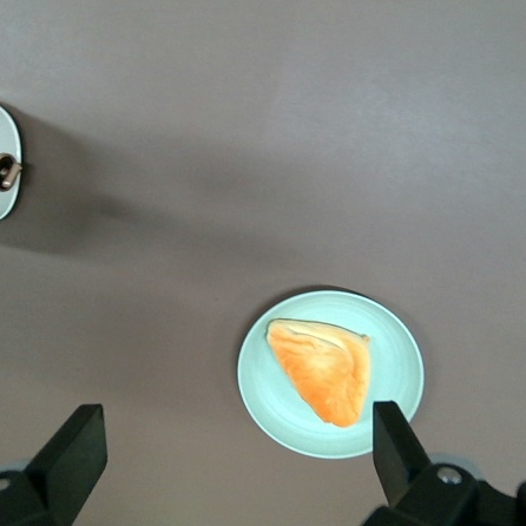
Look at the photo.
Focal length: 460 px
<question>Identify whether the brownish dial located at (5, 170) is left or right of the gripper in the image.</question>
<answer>left</answer>
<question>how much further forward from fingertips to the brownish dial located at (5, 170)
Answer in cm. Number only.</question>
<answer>31.5</answer>
